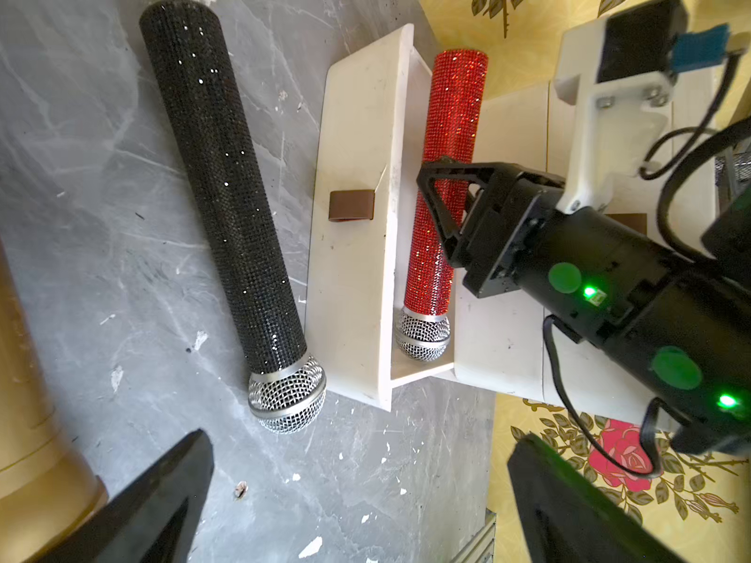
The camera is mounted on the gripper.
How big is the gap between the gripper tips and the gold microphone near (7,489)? 0.119 m.
